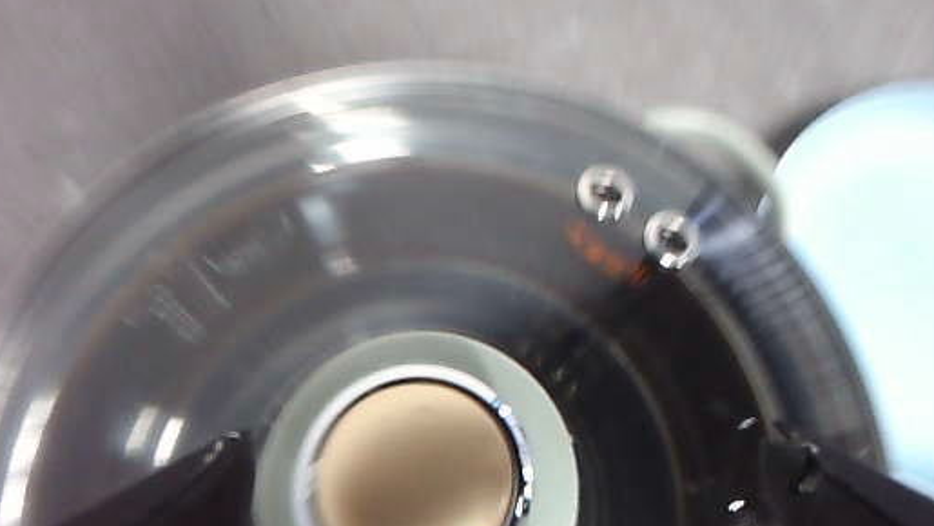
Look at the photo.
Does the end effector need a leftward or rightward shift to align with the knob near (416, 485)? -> left
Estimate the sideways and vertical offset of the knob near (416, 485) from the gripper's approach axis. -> 1.9 cm to the left / 2.2 cm down
